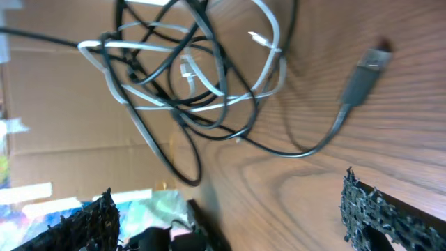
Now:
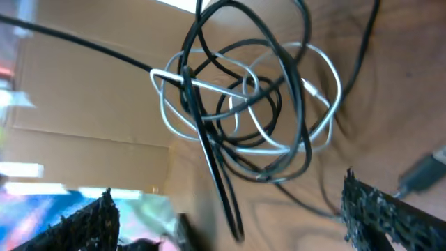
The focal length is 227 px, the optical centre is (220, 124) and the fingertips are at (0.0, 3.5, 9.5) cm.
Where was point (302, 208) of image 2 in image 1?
[276, 156]
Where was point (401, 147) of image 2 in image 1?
[339, 68]
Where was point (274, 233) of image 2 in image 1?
[261, 190]
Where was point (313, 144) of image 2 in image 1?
[266, 89]
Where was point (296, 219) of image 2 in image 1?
[274, 169]
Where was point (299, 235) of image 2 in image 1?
[279, 183]
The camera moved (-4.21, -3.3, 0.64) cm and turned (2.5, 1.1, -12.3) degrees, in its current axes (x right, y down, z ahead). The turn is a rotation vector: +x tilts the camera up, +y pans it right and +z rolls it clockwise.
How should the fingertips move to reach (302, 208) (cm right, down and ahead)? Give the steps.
Same point in image 1: (276, 156)
Lens distortion: small
Without the rotation = (276, 156) rotated by (-2.5, -1.1, 12.3) degrees = (263, 177)
Parallax in x = 263 - 302 = -39 px
Pixels from centre = 263 - 220 = 43 px
Depth = (focal length × move right - pixels from centre × move ahead) / parallax = (227 × (-4.21) - 43 × 0.64) / (-39) = (-955.67 - 27.52) / (-39) = -983.19 / (-39) = 25.2 cm
Right of the camera = (x - centre x) × depth / focal length = (302 - 220) × 25.2 / 227 = 9.1 cm
Down from the camera = (y - centre y) × depth / focal length = (208 - 124) × 25.2 / 227 = 9.3 cm
Offset = (right, down, depth) - fingertips = (9.1, 9.3, 25.2) - (0.0, 3.5, 9.5) = (9.1, 5.8, 15.7) cm
Would the fingertips close on that exact spot? no
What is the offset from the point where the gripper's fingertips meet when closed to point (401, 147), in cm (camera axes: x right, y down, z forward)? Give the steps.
Same point in image 1: (339, 68)
Lens distortion: small
Without the rotation = (339, 68) rotated by (-2.5, -1.1, 12.3) degrees = (341, 104)
Parallax in x = 341 - 401 = -60 px
Pixels from centre = 341 - 220 = 121 px
Depth = (focal length × move right - pixels from centre × move ahead) / parallax = (227 × (-4.21) - 121 × 0.64) / (-60) = (-955.67 - 77.44) / (-60) = -1033.11 / (-60) = 17.2 cm
Right of the camera ≈ 13.9 cm
Down from the camera ≈ 1.8 cm
Offset = (right, down, depth) - fingertips = (13.9, 1.8, 17.2) - (0.0, 3.5, 9.5) = (13.9, -1.7, 7.7) cm
Would the fingertips close on that exact spot? no
